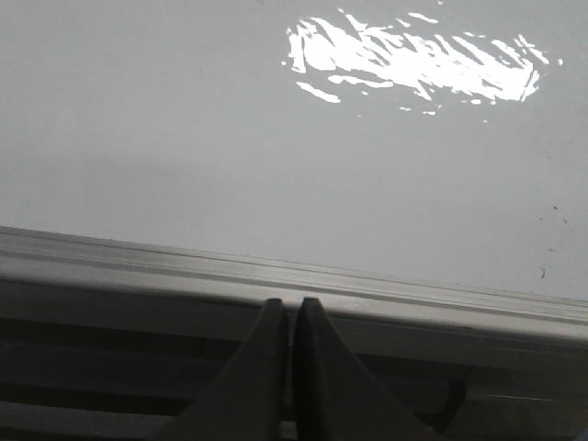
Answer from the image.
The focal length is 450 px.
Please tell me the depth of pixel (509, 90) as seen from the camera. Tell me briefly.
21.2 centimeters, roughly.

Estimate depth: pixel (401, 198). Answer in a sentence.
It's roughly 19.7 centimeters from the lens.

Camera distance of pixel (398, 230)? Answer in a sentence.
Its depth is about 19.4 centimeters.

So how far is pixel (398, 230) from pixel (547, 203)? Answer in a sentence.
My estimate is 7.2 centimeters.

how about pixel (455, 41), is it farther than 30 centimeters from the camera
no

